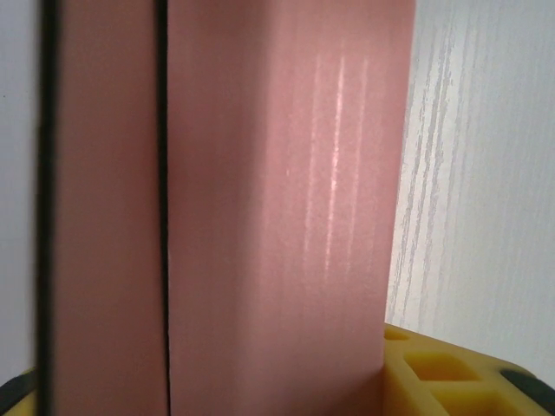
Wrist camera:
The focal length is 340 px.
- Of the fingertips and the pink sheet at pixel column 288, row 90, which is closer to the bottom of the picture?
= the fingertips
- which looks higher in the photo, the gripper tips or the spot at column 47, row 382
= the gripper tips
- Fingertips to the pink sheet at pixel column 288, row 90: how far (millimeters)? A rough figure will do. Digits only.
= 66
